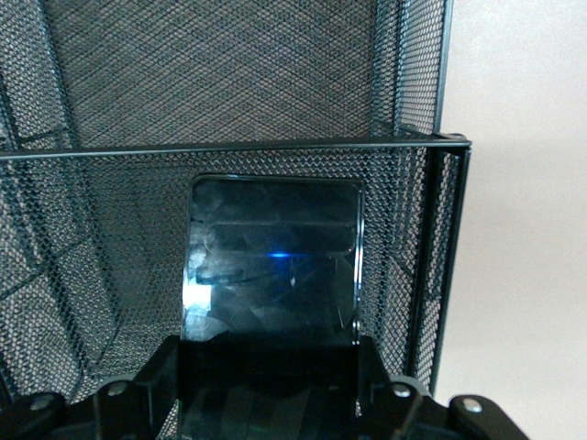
Can you tell how far pixel (534, 126) is from the camera? Measure in inches. Round it.
I'd say 12in.
Can you tell how far pixel (122, 39) is from the camera? Measure in inches. Round it.
I'd say 10in.
Can you tell how far pixel (133, 412) is from the camera? Measure in inches. Round it.
I'd say 4in.
